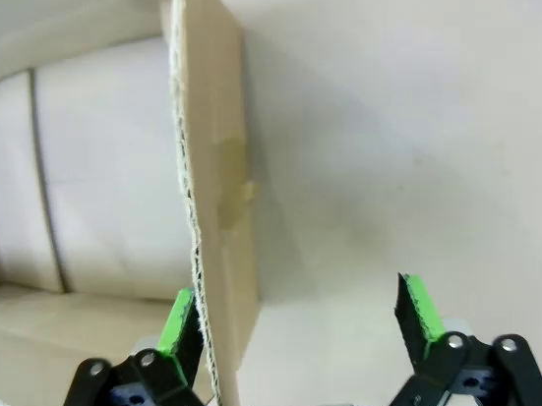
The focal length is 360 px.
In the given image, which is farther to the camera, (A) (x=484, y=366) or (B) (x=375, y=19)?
(B) (x=375, y=19)

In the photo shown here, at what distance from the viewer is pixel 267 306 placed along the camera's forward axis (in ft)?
1.029

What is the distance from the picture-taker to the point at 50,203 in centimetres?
33.4

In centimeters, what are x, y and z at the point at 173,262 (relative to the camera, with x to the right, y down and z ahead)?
(-9.0, 5.5, 31.9)

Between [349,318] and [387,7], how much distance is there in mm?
268

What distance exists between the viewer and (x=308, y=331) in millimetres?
312

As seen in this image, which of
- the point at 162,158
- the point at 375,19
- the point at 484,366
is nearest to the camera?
the point at 484,366

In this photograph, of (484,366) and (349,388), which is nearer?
(484,366)

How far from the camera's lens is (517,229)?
26.3 centimetres

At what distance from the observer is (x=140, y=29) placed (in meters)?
0.253

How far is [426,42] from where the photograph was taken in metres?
0.250

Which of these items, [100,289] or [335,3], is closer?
[335,3]

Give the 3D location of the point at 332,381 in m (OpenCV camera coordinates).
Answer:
(0.060, 0.176, 0.319)

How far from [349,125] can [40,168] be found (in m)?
0.314

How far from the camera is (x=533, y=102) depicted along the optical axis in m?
0.242

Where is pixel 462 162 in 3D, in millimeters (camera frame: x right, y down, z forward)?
(156, -34, 263)

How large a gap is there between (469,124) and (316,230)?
156 mm

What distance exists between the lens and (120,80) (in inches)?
11.53

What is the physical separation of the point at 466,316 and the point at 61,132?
430mm

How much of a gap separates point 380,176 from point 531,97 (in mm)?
157

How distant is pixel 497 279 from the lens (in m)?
0.274

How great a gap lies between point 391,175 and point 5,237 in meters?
0.437

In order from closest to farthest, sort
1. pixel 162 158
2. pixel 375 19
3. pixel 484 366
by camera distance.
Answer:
1. pixel 484 366
2. pixel 375 19
3. pixel 162 158
